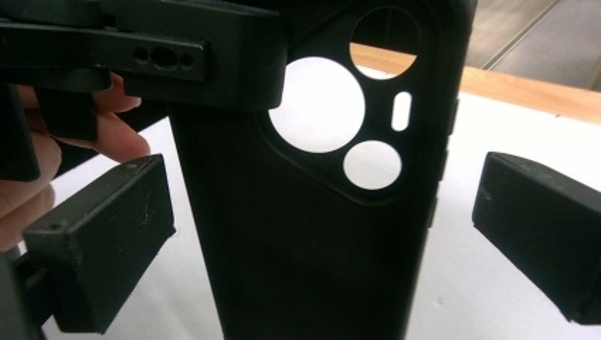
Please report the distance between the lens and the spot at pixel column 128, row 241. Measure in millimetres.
81 millimetres
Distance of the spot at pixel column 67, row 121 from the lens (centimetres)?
9.2 centimetres
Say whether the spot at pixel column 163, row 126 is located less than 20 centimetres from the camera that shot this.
No
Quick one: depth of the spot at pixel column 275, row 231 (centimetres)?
8.7 centimetres
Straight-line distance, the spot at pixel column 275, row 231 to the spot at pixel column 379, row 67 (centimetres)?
46.0 centimetres
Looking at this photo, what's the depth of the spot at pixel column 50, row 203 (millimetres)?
112 millimetres
